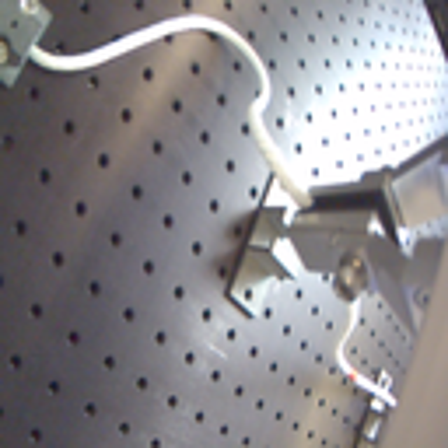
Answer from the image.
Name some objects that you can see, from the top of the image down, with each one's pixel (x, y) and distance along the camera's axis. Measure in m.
1. white cable: [194, 22], 0.215 m
2. metal plate: [131, 190], 0.203 m

